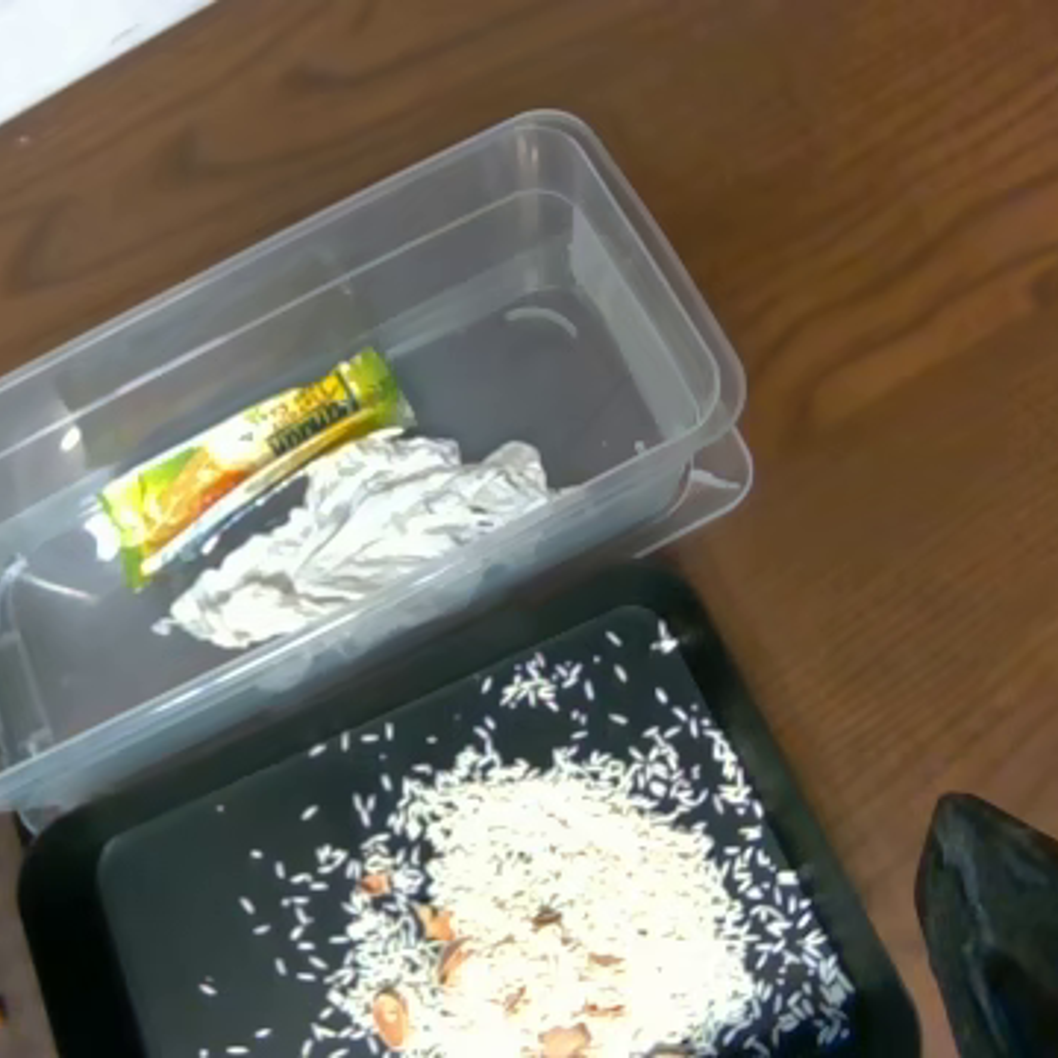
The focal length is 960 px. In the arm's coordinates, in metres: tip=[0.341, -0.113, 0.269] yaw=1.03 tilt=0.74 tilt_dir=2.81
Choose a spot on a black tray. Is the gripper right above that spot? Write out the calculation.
Black tray: at (139, 877)
Spot straight below the gripper: (574, 832)
Gap right in the picture ≈ -0.170 m
Gap up in the picture ≈ -0.019 m
Picture right, in the arm's axes = (cos(yaw), sin(yaw)) = (cos(1.03), sin(1.03)) = (0.515, 0.857)
Picture up, in the arm's axes = (-sin(yaw), cos(yaw)) = (-0.857, 0.515)
Move = gap right × picture right + gap up × picture up = -0.170 × (0.515, 0.857) + (-0.019) × (-0.857, 0.515) = (-0.071, -0.155) m
Goal = tip + move = (0.341, -0.113) + (-0.071, -0.155) = (0.270, -0.268) m
Length of the move = √((-0.071)² + (-0.155)²) = 0.170 m
Lined up (within 0.02 m)? 0.170 ≥ 0.02, so no
